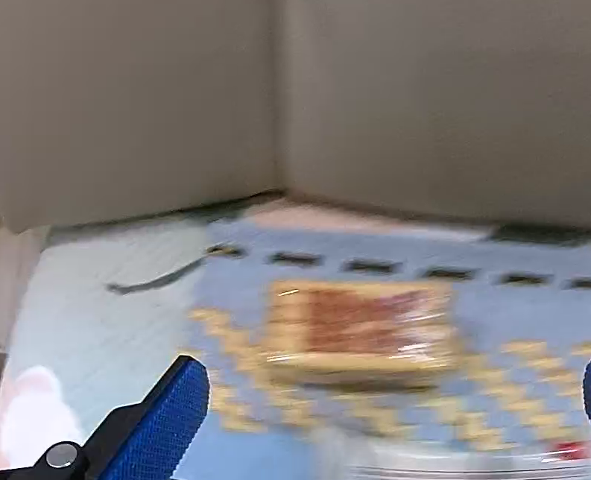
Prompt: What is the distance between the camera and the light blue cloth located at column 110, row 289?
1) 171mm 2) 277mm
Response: 2

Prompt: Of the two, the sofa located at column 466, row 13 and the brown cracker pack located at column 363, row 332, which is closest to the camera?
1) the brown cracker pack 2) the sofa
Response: 2

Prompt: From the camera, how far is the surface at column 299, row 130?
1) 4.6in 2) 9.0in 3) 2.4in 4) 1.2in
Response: 2

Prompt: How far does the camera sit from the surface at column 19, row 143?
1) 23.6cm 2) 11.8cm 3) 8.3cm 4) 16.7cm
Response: 1

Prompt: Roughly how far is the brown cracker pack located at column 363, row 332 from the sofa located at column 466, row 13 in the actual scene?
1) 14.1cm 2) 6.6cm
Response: 1

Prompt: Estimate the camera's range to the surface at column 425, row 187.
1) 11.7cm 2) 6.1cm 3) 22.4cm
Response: 3

